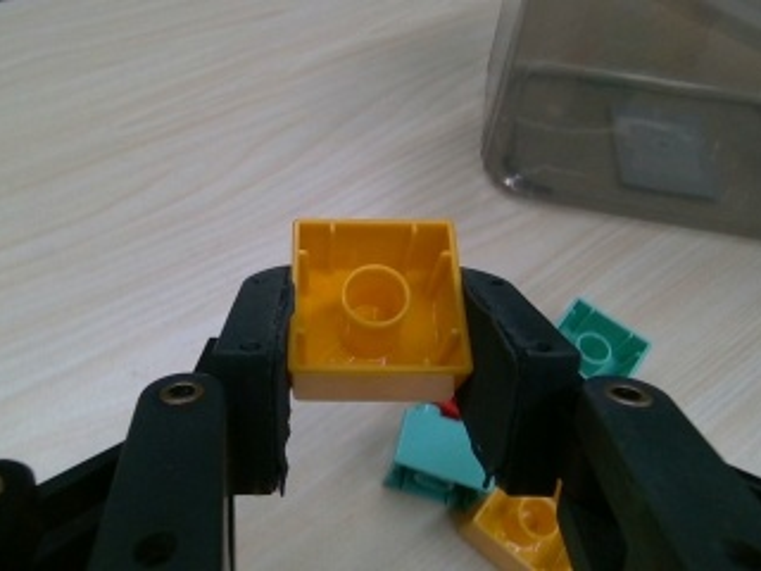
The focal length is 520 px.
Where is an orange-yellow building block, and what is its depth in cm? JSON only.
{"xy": [379, 329], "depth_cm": 9.4}
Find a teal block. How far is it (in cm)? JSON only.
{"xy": [612, 348], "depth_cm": 20.5}
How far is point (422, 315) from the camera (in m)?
0.107
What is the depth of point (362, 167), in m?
0.277
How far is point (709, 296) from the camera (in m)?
0.236
